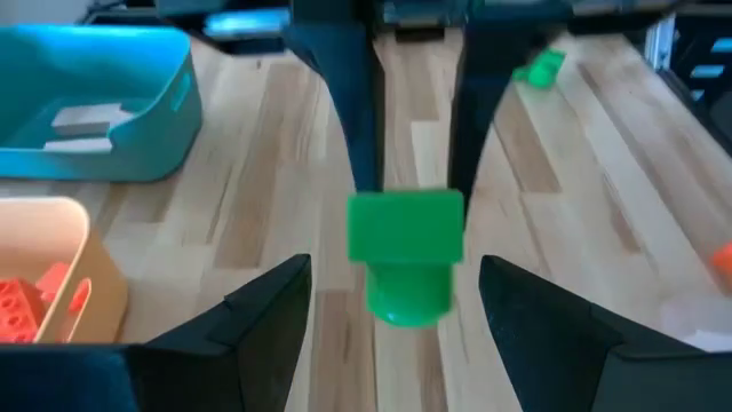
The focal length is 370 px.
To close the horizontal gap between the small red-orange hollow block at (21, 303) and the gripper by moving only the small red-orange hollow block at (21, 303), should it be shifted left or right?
right
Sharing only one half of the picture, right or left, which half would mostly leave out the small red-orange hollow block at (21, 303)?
right
